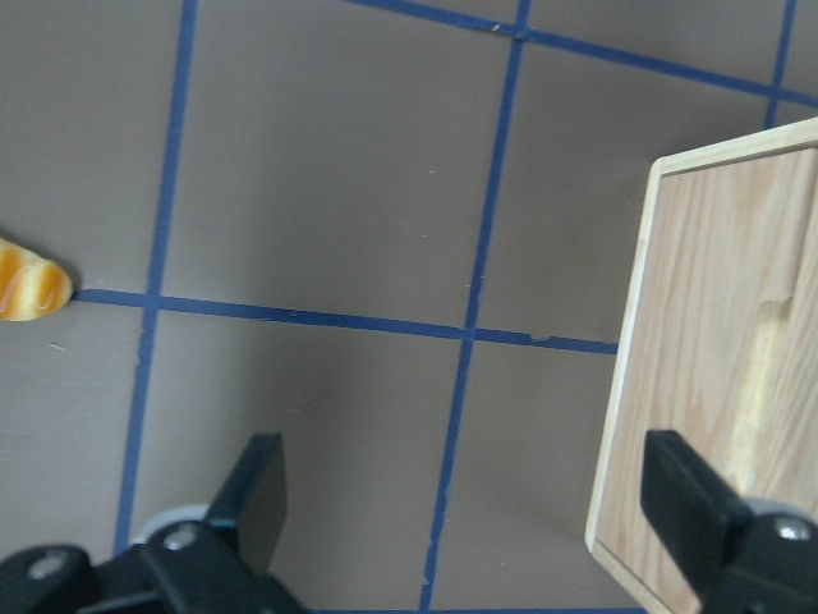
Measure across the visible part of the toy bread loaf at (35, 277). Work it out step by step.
True size ≈ 4.2 cm
Edge pixels: (35, 255), (35, 319)
Size in pixels = 319 - 255 = 64 px
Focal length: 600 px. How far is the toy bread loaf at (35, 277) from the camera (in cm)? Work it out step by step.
Depth = focal length × true size / size in pixels = 600 × 4.2 / 64 = 39.4 cm
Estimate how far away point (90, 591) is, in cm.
9.3
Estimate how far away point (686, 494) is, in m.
0.12
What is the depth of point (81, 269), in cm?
41.1
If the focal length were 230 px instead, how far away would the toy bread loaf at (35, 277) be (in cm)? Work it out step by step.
Depth = focal length × true size / size in pixels = 230 × 4.2 / 64 = 15.1 cm
